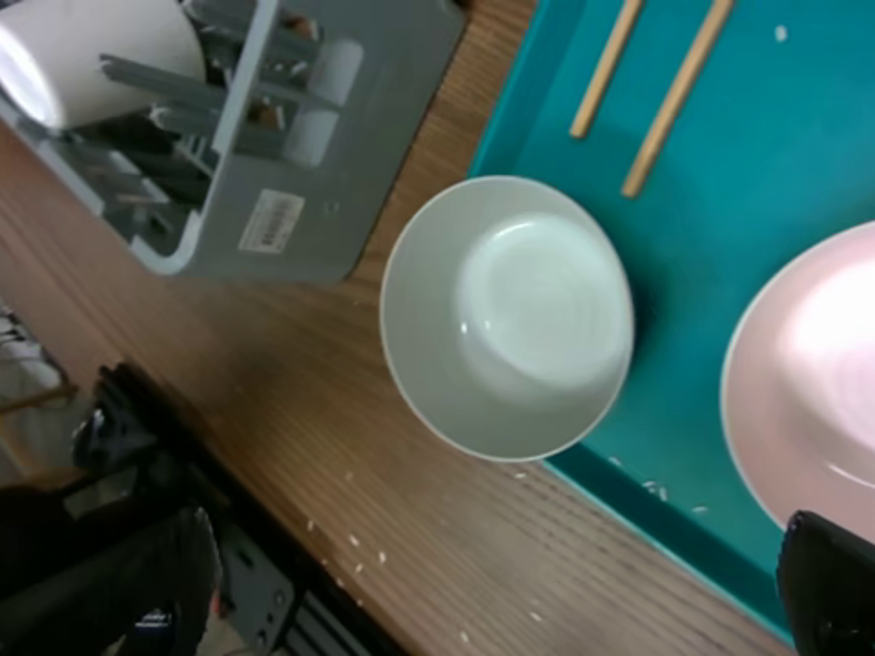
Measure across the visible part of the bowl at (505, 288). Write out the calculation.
True size ≈ 11.9 cm
Edge pixels: (507, 177), (507, 460)
Size in the image = 460 − 177 = 283 px
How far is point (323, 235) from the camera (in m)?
0.313
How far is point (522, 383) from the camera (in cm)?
29.2
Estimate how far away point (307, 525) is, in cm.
38.8
